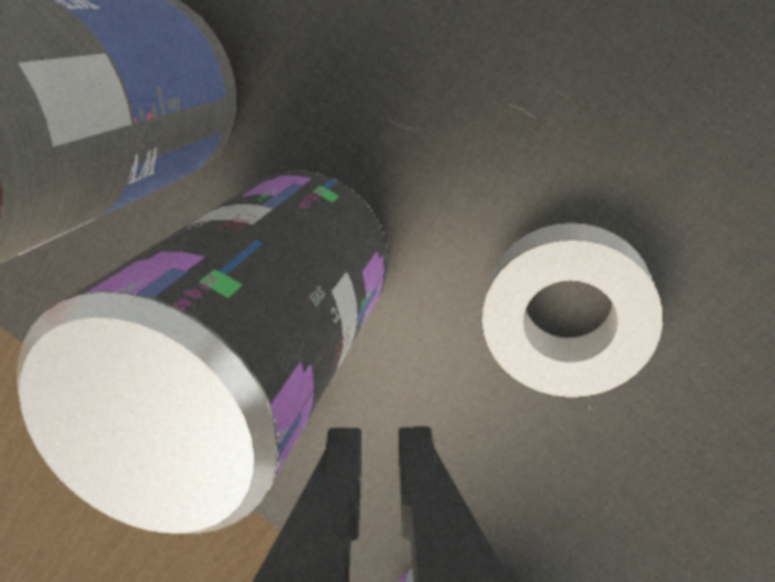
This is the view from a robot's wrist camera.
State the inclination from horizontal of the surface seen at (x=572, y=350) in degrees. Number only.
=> 90
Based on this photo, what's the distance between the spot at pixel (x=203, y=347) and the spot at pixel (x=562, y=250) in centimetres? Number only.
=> 12.7
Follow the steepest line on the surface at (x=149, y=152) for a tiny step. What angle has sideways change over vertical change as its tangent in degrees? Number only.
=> 0
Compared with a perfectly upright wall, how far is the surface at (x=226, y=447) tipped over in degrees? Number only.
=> 90
